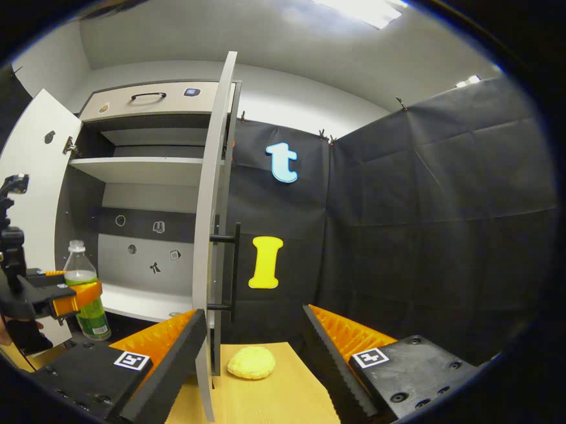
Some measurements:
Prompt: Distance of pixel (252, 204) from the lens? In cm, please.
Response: Estimated at 107.2 centimetres.

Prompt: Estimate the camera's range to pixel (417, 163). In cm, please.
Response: 77.5 centimetres, roughly.

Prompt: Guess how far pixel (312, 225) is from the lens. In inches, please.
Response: That's 47.4 inches.

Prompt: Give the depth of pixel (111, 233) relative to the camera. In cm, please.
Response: Estimated at 59.1 centimetres.

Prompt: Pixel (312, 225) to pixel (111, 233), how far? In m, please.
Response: That's roughly 1.032 metres.

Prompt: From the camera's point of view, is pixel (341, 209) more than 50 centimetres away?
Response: Yep

